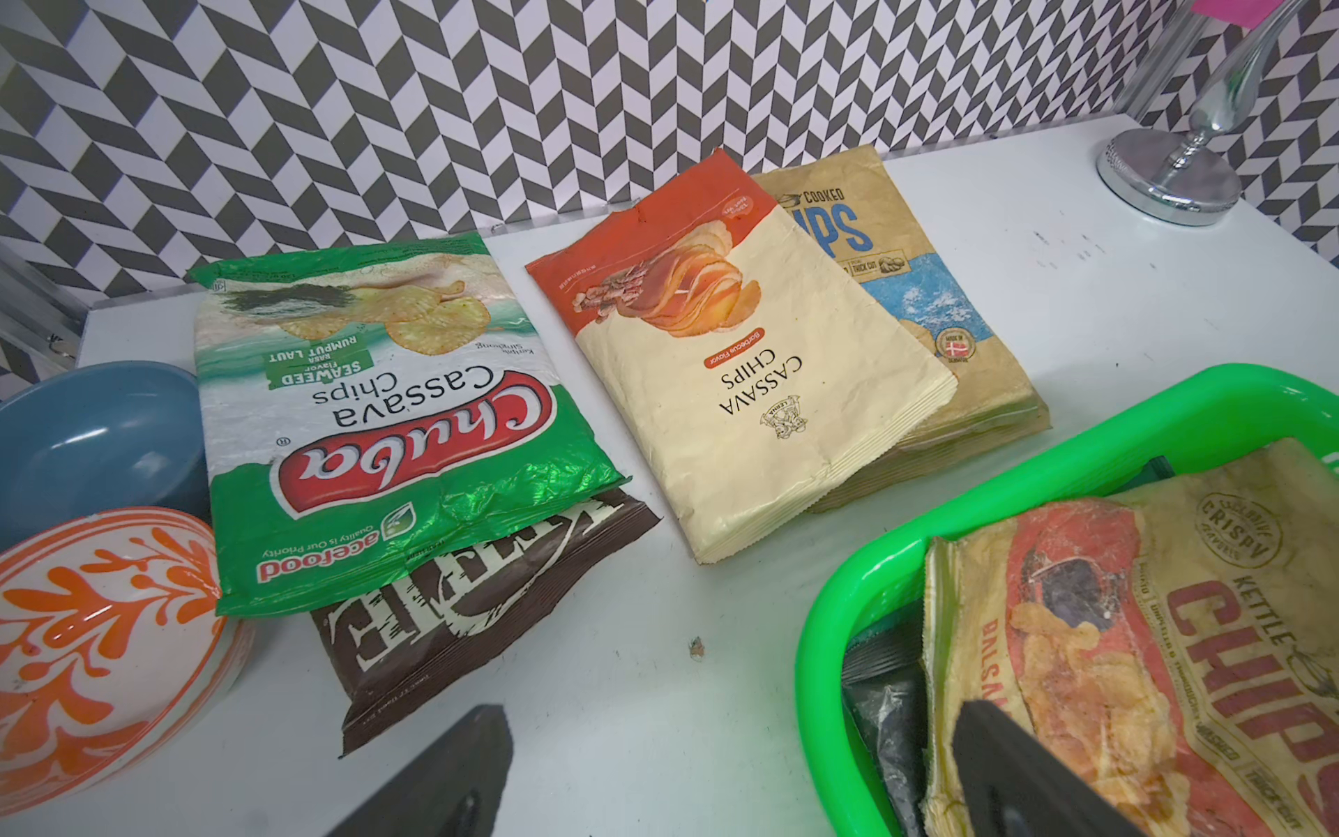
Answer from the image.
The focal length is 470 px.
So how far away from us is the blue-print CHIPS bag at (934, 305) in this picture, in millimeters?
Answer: 377mm.
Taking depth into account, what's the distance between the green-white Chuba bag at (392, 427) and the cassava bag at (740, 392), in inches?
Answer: 8.5in.
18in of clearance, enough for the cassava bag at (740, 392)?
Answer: Yes.
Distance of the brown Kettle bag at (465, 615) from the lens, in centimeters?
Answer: 24.3cm.
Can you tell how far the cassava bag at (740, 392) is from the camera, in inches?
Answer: 12.7in.
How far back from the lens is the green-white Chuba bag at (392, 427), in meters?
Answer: 0.274m.
